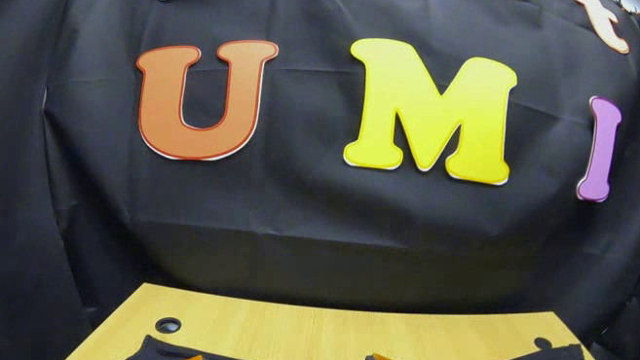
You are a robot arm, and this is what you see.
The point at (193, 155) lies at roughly 61.1 cm from the camera.
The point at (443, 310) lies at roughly 64.2 cm from the camera.
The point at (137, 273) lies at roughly 67.7 cm from the camera.
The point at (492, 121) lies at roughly 56.5 cm from the camera.
